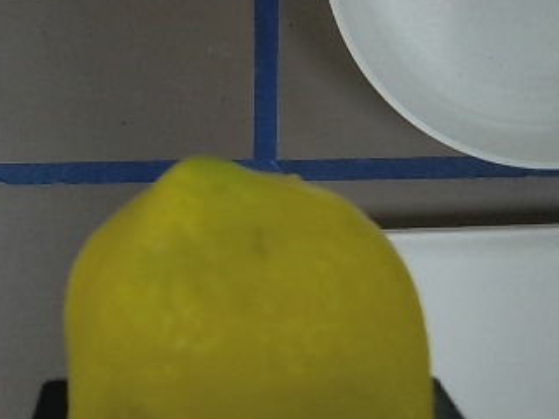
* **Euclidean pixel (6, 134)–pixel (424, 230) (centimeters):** 18.9
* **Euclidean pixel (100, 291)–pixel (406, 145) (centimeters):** 24.5
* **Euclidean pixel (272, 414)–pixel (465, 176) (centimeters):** 25.6
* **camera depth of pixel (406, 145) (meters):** 0.362
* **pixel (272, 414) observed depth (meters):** 0.133
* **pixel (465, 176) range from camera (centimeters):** 37.1
